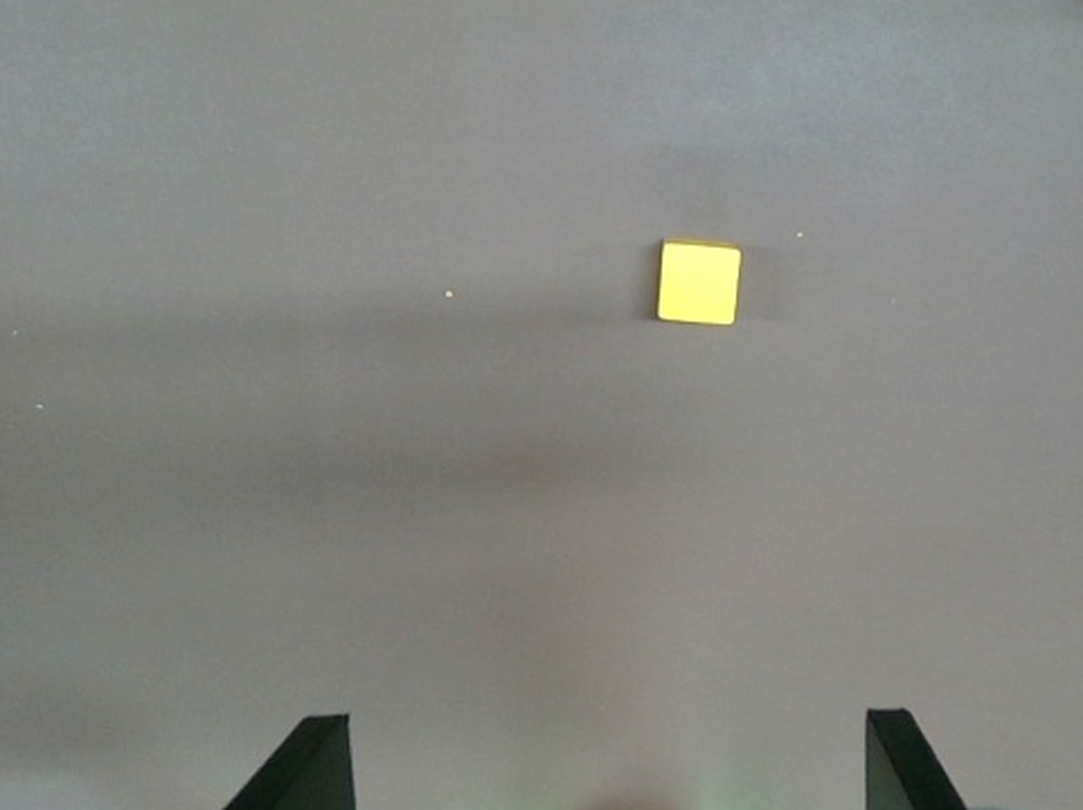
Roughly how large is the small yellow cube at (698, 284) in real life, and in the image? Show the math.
Physical span ≈ 5.2 cm
Edges: (696, 323), (702, 242)
Span in pixels = √((702 - 696)² + (323 - 242)²) = 81 px
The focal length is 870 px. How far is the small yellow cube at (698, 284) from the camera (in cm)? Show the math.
Depth = focal length × physical span / span in pixels = 870 × 5.2 / 81 = 55.9 cm
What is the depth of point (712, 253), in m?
0.56
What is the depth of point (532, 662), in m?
0.69
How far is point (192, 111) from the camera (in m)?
0.58
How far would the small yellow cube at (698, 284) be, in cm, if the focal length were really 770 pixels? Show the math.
Depth = focal length × physical span / span in pixels = 770 × 5.2 / 81 = 49.4 cm
